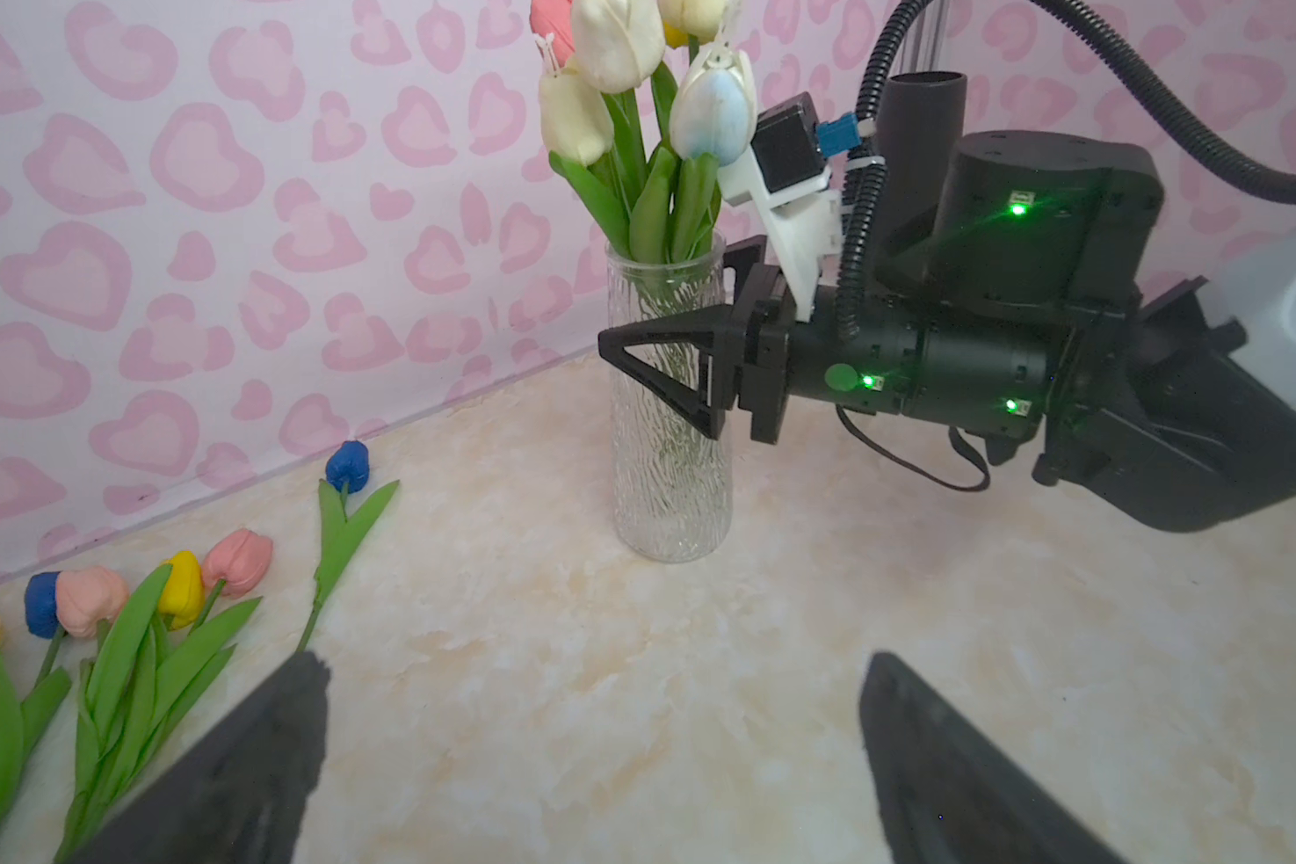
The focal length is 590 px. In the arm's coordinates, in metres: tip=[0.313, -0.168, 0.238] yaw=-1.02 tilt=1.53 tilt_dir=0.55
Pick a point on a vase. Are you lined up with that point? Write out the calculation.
Vase: pixel (670, 464)
Where the gripper would land if it went straight down: below the picture
Offset right in the picture ≈ 0.043 m
Offset up in the picture ≈ 0.232 m
Picture right, in the arm's axes = (cos(yaw), sin(yaw)) = (cos(-1.02), sin(-1.02)) = (0.523, -0.852)
Picture up, in the arm's axes = (-sin(yaw), cos(yaw)) = (0.852, 0.523)
Move = offset right × picture right + offset up × picture up = 0.043 × (0.523, -0.852) + 0.232 × (0.852, 0.523) = (0.220, 0.085) m
Goal = tip + move = (0.313, -0.168) + (0.220, 0.085) = (0.533, -0.083) m
Length of the move = √(0.220² + 0.085²) = 0.236 m
Lined up (within 0.02 m)? 0.236 ≥ 0.02, so no
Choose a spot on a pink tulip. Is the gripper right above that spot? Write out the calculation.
Pink tulip: pixel (236, 562)
Where the gripper would land if it went straight down: below the picture
Offset right in the picture ≈ -0.251 m
Offset up in the picture ≈ 0.229 m
Picture right, in the arm's axes = (cos(yaw), sin(yaw)) = (cos(-1.02), sin(-1.02)) = (0.523, -0.852)
Picture up, in the arm's axes = (-sin(yaw), cos(yaw)) = (0.852, 0.523)
Move = offset right × picture right + offset up × picture up = -0.251 × (0.523, -0.852) + 0.229 × (0.852, 0.523) = (0.064, 0.334) m
Goal = tip + move = (0.313, -0.168) + (0.064, 0.334) = (0.377, 0.166) m
Length of the move = √(0.064² + 0.334²) = 0.340 m
Lined up (within 0.02 m)? 0.340 ≥ 0.02, so no
